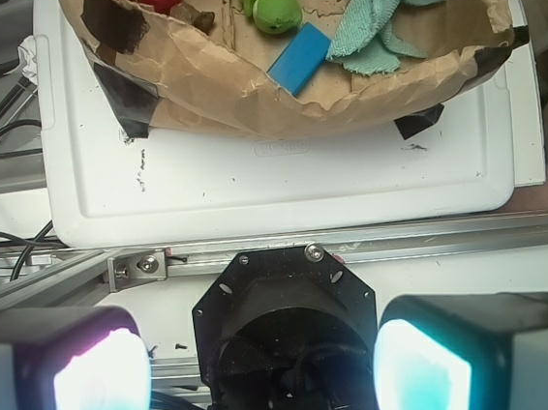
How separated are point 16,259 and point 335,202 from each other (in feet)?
1.09

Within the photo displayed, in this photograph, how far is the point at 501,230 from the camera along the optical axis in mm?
304

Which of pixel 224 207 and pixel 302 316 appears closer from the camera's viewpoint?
pixel 302 316

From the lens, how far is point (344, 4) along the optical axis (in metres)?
0.29

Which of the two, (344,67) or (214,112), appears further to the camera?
(344,67)

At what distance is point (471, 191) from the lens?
0.990ft

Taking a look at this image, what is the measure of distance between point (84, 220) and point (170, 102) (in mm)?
157

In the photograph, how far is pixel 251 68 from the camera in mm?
153

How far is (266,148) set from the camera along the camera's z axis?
29.5cm

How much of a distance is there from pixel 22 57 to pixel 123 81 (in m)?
0.22

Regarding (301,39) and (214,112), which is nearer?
(214,112)

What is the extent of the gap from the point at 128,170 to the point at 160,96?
11.1cm

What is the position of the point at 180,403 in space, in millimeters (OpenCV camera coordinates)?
(-100, 215, 325)

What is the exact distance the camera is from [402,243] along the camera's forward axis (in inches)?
11.88

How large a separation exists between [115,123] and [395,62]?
0.26 m

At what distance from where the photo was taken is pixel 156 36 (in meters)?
0.15

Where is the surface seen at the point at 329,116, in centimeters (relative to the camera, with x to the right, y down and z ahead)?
(2.8, -4.4, 16.1)

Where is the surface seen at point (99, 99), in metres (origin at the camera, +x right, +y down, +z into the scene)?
(-0.163, -0.100, 0.286)

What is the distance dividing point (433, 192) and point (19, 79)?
18.81 inches

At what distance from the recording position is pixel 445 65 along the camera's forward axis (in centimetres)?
16.7

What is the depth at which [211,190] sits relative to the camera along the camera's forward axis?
29.5cm
